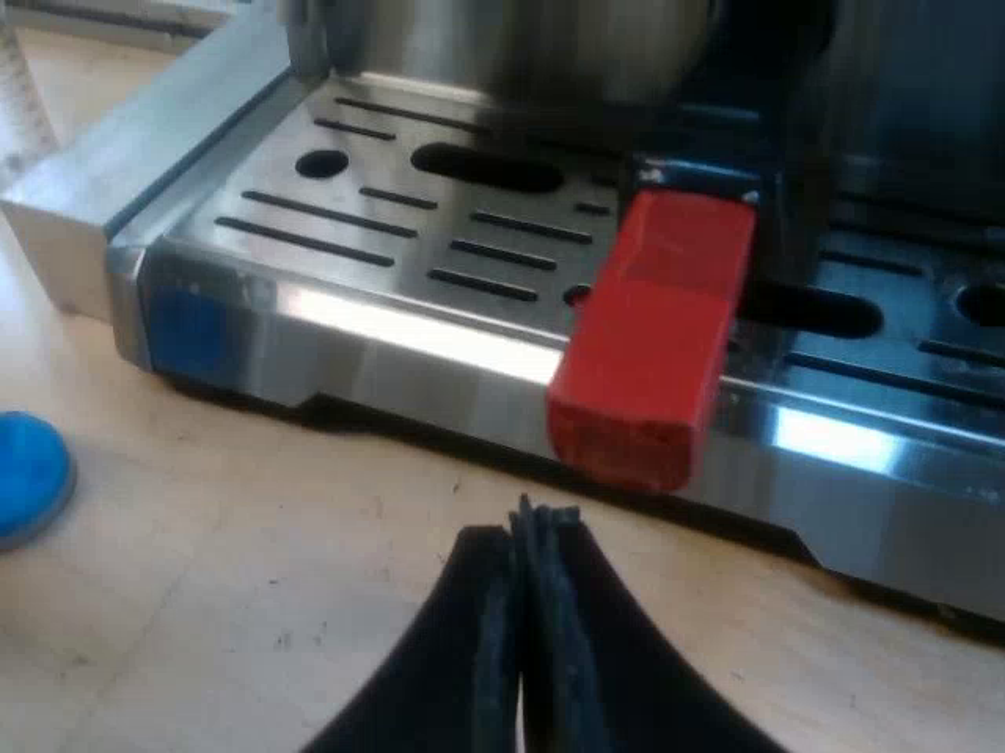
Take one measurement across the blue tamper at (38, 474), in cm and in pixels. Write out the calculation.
True size ≈ 3.7 cm
Edge pixels: (38, 418), (38, 534)
Apparent size = 534 - 418 = 116 px
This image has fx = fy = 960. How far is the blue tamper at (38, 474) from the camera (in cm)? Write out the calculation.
Depth = focal length × true size / apparent size = 960 × 3.7 / 116 = 30.6 cm
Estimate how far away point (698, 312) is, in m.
0.140
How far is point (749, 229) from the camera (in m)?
0.152
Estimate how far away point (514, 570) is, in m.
0.104
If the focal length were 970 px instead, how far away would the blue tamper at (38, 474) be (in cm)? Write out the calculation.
Depth = focal length × true size / apparent size = 970 × 3.7 / 116 = 30.9 cm
